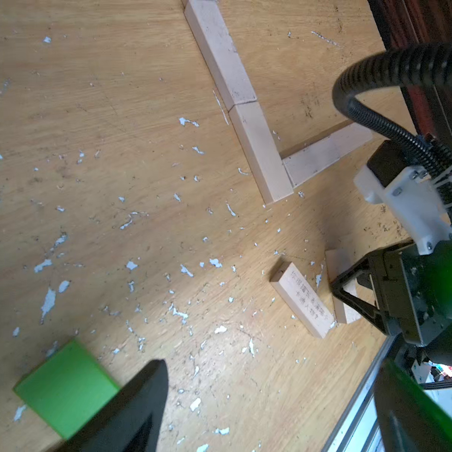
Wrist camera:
To center on the green block at pixel (69, 388), the arm must translate left.
The Euclidean distance from the gripper fingertips to the pale block at pixel (293, 287) is 5.6 inches.
The z-distance from the camera to the green block at pixel (69, 388) is 5.3 inches.
To point straight at the green block at pixel (69, 388), the robot's hand shifts in its camera picture down.
